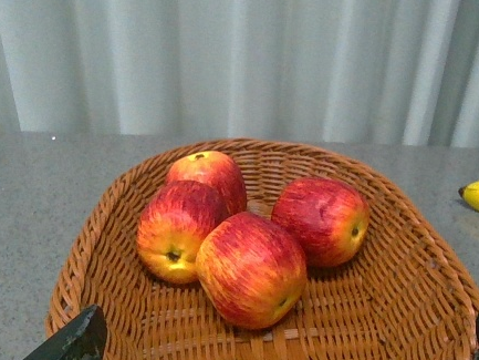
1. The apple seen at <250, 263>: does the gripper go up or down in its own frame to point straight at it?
down
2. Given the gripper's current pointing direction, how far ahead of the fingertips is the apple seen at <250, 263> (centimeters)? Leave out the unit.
13.5
